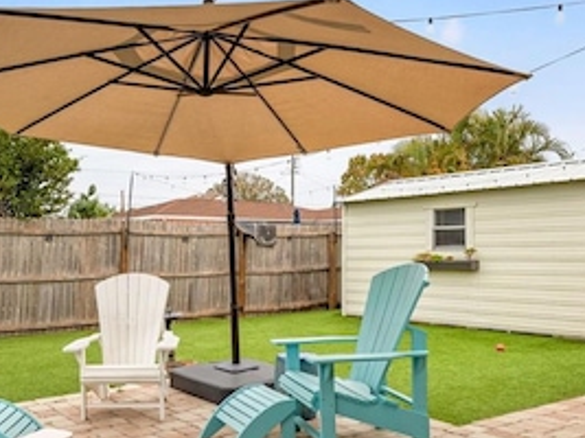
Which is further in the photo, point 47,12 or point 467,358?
point 467,358

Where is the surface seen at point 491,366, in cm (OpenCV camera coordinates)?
(197, 152, 691)

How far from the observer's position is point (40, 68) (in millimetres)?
3239

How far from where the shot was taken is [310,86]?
4.04 m

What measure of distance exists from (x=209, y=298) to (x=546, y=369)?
5.39 m

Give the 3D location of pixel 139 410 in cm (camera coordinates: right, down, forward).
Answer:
(-114, 142, 452)

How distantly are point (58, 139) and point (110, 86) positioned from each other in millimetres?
751

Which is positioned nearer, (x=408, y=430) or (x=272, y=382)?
(x=408, y=430)

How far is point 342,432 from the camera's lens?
4.26 meters

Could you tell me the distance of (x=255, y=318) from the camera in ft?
34.9

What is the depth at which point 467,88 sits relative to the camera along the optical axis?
3670 mm

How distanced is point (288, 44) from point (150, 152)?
6.23ft

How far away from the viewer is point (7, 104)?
11.5 feet

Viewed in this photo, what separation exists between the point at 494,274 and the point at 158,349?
667 centimetres

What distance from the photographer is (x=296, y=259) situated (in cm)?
1184

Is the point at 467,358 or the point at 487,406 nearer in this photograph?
the point at 487,406

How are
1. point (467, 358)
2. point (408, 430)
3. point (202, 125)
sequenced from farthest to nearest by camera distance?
point (467, 358) > point (202, 125) > point (408, 430)

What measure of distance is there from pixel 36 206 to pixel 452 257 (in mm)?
8952

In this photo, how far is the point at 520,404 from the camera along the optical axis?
208 inches

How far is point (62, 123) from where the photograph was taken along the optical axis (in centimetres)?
405

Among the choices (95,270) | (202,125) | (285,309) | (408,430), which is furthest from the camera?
(285,309)

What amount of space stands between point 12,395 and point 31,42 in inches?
132

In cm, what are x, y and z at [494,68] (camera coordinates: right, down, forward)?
(92, -71, 331)
